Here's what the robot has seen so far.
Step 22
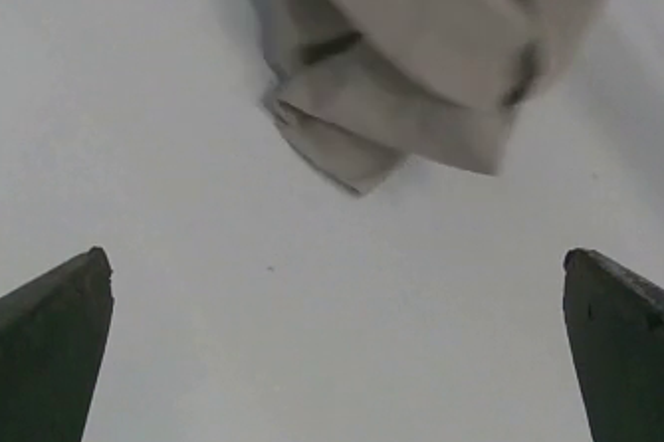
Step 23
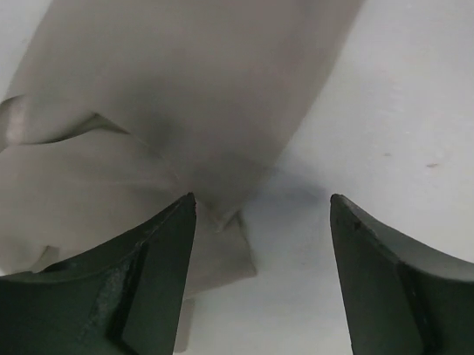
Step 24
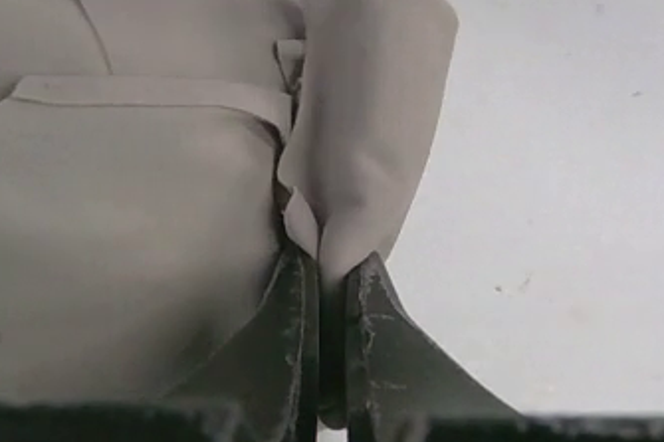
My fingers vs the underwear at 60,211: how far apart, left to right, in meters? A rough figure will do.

0.05 meters to the left

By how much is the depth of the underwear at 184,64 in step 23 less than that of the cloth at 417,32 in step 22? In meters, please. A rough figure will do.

0.18 meters

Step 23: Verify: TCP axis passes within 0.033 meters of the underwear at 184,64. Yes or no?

No

